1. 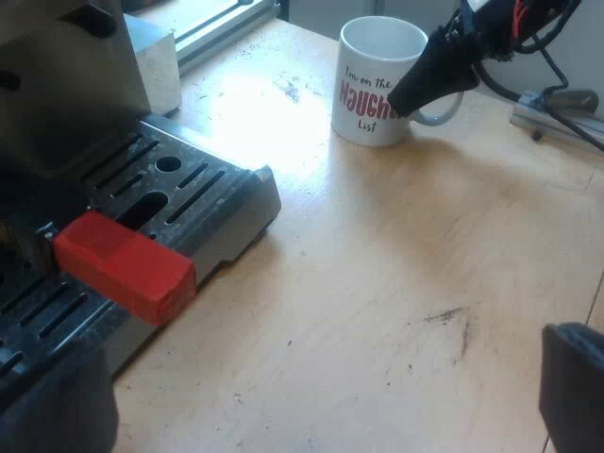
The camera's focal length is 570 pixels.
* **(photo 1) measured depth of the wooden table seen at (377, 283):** 0.437 m
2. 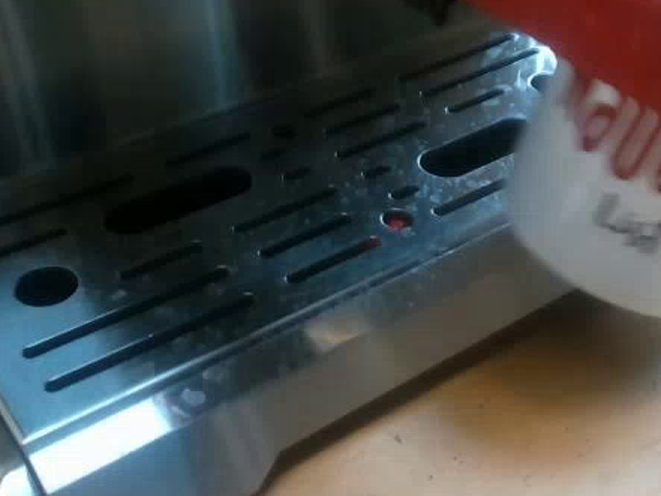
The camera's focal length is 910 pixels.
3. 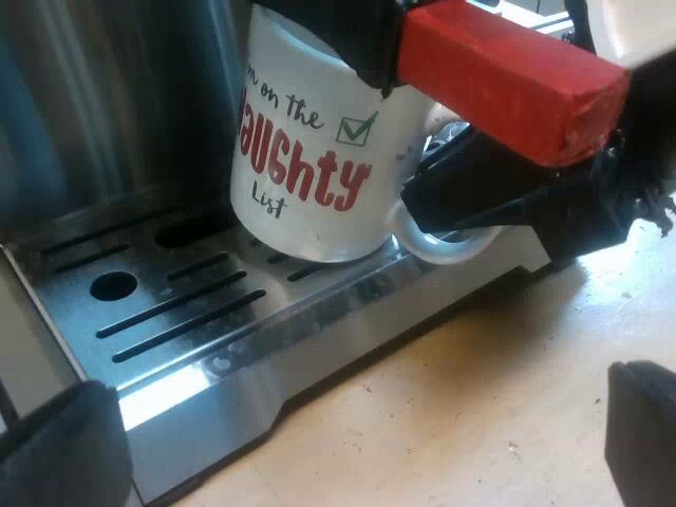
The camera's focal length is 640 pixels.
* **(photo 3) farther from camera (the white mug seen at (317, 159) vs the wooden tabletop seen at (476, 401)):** the wooden tabletop
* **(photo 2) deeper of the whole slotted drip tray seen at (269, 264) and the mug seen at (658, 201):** the whole slotted drip tray
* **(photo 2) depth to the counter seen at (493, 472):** 0.290 m
